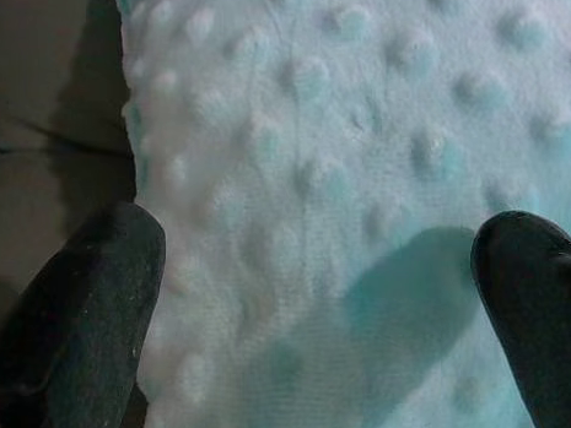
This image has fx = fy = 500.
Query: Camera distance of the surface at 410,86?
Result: 11.9 cm
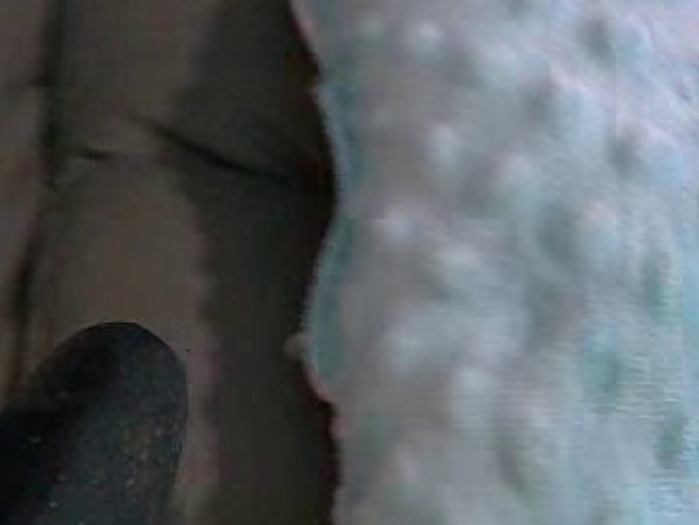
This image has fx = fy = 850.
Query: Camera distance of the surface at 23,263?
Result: 22.8 cm
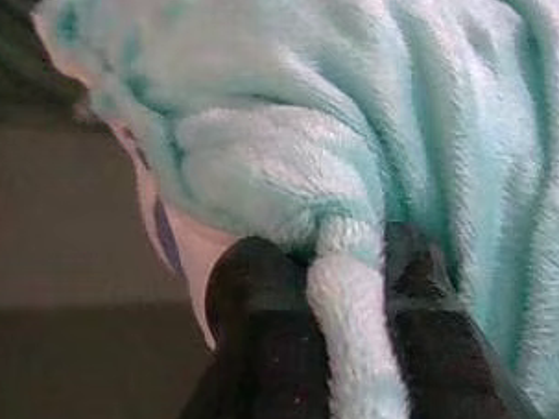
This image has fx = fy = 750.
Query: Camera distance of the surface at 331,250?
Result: 8.7 cm
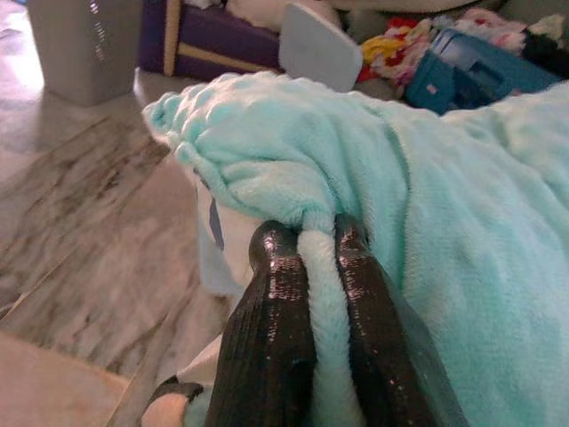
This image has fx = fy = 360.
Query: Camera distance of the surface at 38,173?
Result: 110.4 cm
